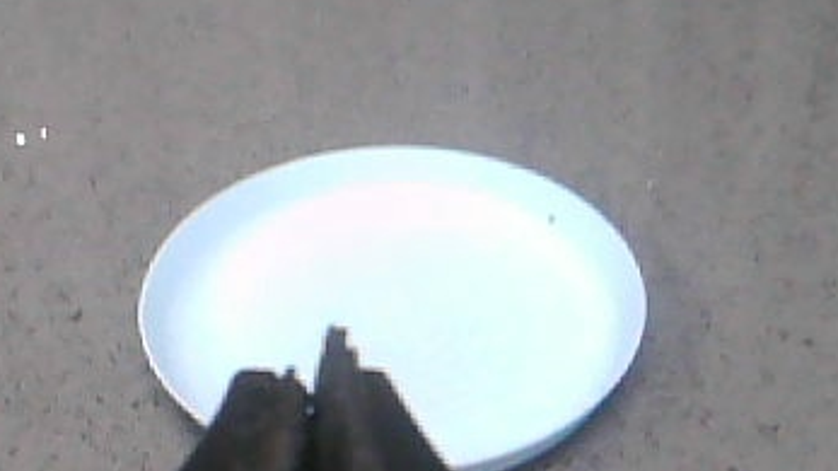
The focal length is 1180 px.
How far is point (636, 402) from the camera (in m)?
0.409
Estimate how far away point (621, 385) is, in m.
0.417
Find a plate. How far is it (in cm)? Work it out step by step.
Pixel: (476, 281)
Opposite edges: (160, 251), (637, 351)
Span in the image = √((637 − 160)² + (351 − 251)²) = 487 px
True span ≈ 18.4 cm
Depth = focal length × true span ÷ span in the image = 1180 × 18.4 ÷ 487 = 44.6 cm
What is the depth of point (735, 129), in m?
0.544
